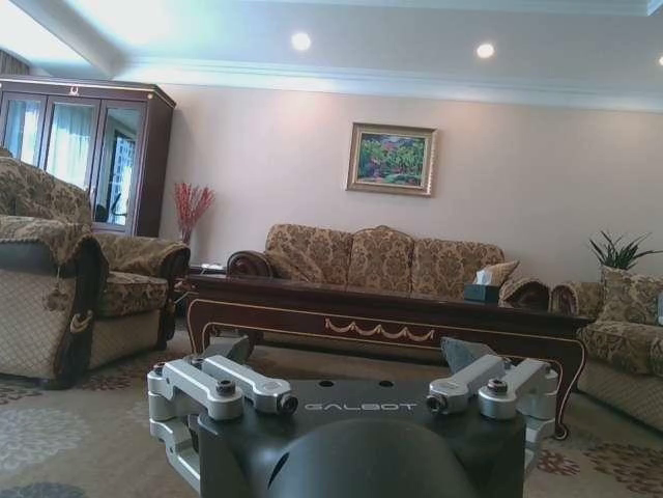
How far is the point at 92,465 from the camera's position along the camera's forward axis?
108.0cm

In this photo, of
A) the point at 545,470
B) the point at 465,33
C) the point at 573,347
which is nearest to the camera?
the point at 545,470

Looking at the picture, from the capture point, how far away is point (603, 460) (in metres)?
1.443

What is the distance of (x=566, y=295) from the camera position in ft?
8.227

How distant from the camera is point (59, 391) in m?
1.582

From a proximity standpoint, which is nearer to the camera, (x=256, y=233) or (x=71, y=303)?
(x=71, y=303)

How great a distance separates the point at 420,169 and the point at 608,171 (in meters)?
1.670

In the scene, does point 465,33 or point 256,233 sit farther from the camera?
point 256,233

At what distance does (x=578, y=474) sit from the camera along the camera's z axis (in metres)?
1.310

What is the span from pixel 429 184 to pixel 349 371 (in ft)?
6.693

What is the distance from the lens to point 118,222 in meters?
3.615

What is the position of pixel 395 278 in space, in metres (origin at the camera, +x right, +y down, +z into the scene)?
(0.571, 0.223, 3.374)

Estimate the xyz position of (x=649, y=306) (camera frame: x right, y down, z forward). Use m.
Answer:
(1.765, 0.301, 2.195)

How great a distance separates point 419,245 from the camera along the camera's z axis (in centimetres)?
343.9

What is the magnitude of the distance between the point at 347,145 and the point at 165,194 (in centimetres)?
181.8

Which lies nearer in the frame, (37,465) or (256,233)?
(37,465)

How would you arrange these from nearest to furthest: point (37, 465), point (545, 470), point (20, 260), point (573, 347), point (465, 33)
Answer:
1. point (37, 465)
2. point (545, 470)
3. point (20, 260)
4. point (573, 347)
5. point (465, 33)

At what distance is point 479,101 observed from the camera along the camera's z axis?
146.92 inches

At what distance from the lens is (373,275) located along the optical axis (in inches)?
133.34

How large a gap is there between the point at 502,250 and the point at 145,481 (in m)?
3.364

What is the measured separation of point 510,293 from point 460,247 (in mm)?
727

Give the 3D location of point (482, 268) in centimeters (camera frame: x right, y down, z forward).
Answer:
(124.7, 13.2, 323.9)

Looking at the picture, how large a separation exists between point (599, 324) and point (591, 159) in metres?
2.126
